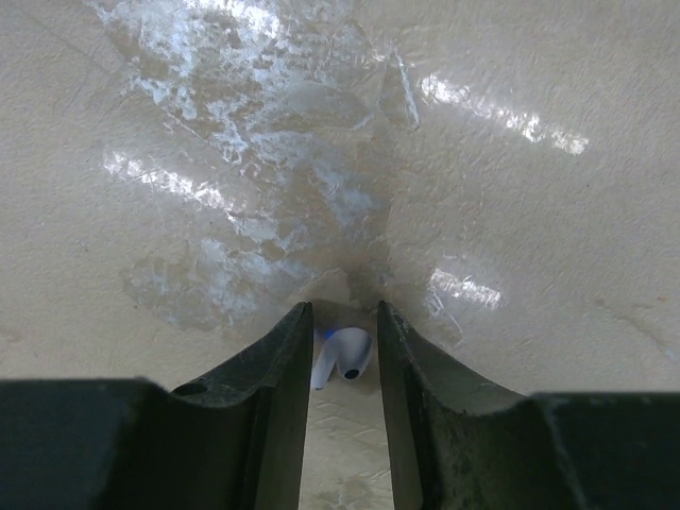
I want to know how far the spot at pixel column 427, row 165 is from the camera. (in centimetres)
About 13.4 centimetres

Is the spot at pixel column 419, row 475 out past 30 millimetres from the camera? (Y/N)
Y

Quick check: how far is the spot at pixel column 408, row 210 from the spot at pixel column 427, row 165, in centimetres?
About 1.6 centimetres

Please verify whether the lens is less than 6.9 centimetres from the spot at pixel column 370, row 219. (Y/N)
N

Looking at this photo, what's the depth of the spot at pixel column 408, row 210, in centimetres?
About 13.9 centimetres

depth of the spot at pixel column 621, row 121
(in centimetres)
About 12.6 centimetres

